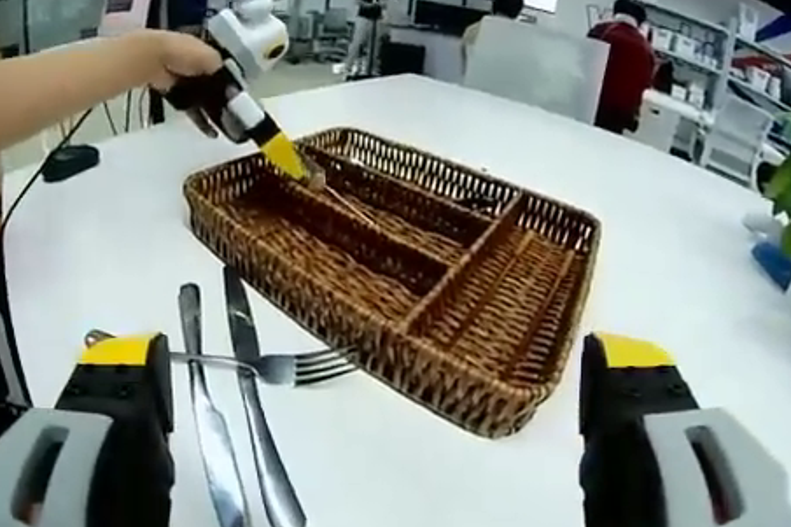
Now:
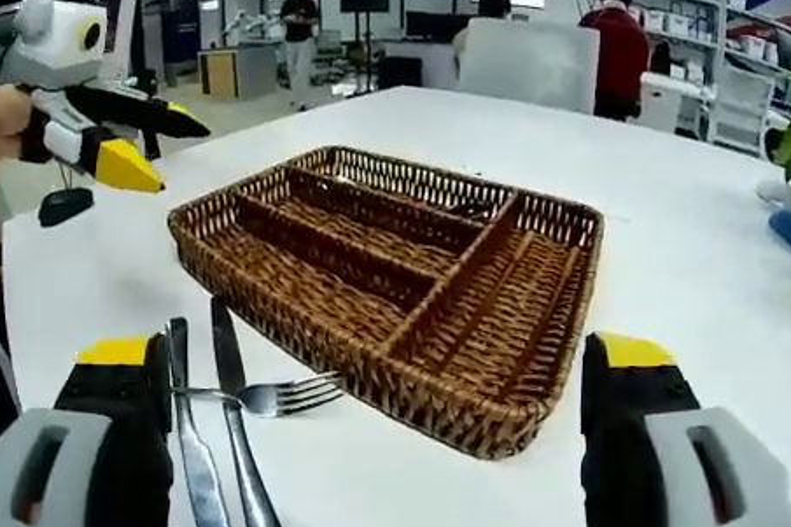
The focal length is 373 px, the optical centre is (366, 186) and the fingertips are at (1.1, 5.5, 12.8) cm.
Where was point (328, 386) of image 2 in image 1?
[341, 360]
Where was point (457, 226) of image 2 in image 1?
[466, 218]
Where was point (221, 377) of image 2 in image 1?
[235, 345]
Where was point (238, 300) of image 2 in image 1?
[253, 271]
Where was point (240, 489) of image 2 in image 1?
[255, 457]
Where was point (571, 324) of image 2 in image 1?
[567, 320]
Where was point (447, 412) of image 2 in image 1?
[456, 389]
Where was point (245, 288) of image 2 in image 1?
[265, 259]
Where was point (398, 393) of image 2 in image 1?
[411, 369]
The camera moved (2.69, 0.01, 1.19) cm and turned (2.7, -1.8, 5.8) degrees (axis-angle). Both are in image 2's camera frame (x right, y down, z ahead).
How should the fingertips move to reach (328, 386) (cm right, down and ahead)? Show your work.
Same point in image 1: (341, 360)
Lens distortion: too large to triangulate
Depth by eye ≈ 21.5 cm
Right of the camera ≈ -2.5 cm
Down from the camera ≈ 13.0 cm
From the fingertips = (right, down, depth) - fingertips = (-2.5, 13.0, 21.5) - (1.1, 5.5, 12.8) = (-3.6, 7.5, 8.7) cm
Would closing now pinch that exact spot? no
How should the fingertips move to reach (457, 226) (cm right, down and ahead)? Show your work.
Same point in image 1: (466, 218)
Lens distortion: small
Corrected for the turn = (466, 218) rotated by (-2.7, 1.8, -5.8) degrees = (483, 225)
Shift in x = 483 - 457 = 26 px
Pixels from centre = 483 - 366 = 117 px
Depth = (focal length × move right - pixels from centre × move ahead) / shift = (373 × 2.69 - 117 × 1.19) / 26 = (1003.37 - 139.23) / 26 = 864.14 / 26 = 33.2 cm
Right of the camera ≈ 8.3 cm
Down from the camera ≈ 3.7 cm
From the fingertips = (right, down, depth) - fingertips = (8.3, 3.7, 33.2) - (1.1, 5.5, 12.8) = (7.2, -1.8, 20.4) cm
Would closing now pinch that exact spot? no
